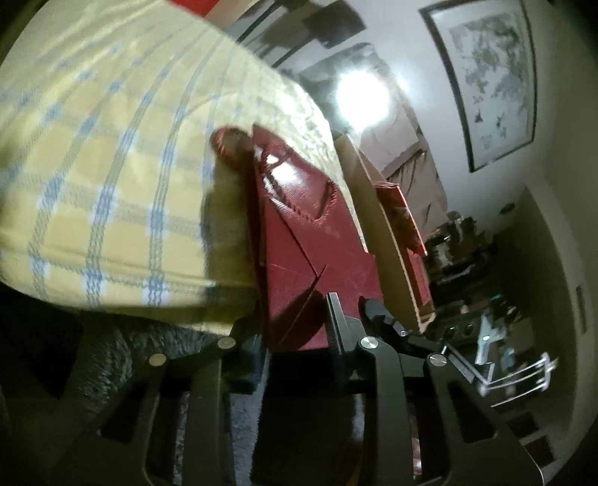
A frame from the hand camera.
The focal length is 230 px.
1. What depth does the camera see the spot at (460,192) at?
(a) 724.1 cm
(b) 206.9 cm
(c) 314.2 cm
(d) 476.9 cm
(b) 206.9 cm
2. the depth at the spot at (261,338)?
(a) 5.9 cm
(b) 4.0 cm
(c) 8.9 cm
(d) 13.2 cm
(c) 8.9 cm
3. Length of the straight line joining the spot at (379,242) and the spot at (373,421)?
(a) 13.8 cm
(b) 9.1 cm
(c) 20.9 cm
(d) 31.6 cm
(d) 31.6 cm
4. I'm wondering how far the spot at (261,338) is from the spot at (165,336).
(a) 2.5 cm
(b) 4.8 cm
(b) 4.8 cm
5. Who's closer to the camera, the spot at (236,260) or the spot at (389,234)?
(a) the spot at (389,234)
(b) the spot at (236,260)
(b) the spot at (236,260)
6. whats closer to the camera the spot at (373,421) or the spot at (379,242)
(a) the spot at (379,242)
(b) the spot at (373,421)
(b) the spot at (373,421)
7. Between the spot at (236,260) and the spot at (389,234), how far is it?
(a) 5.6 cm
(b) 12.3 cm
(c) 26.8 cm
(c) 26.8 cm
